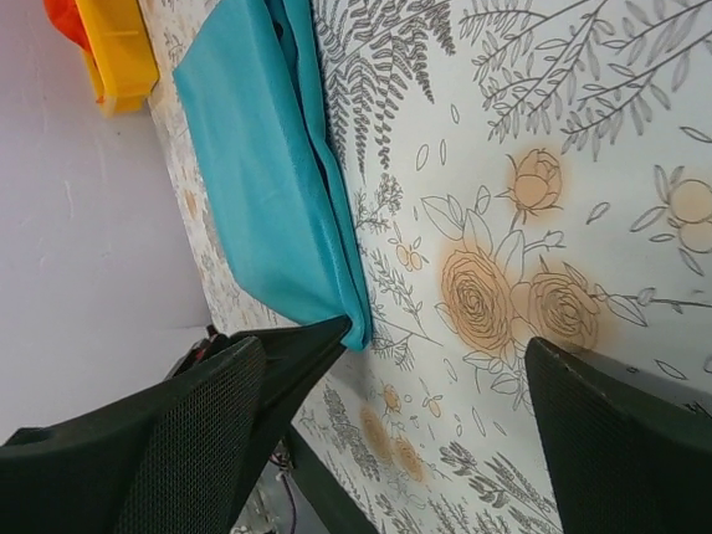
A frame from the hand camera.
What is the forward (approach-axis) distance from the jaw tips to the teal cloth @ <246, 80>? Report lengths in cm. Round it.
17 cm ahead.

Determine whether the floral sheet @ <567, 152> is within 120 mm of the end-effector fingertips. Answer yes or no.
yes

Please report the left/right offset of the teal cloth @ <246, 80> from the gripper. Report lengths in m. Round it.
Roughly 0.08 m left.

